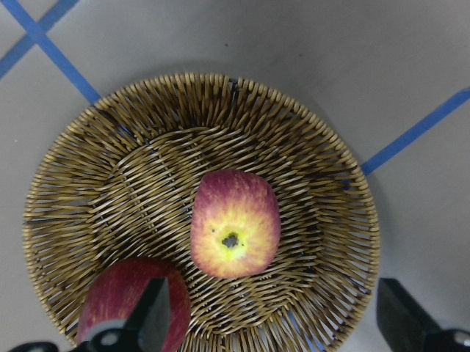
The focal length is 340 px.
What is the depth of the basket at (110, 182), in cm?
21.9
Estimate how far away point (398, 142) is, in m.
0.24
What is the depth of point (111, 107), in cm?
20.7
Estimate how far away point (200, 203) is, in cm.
17.8
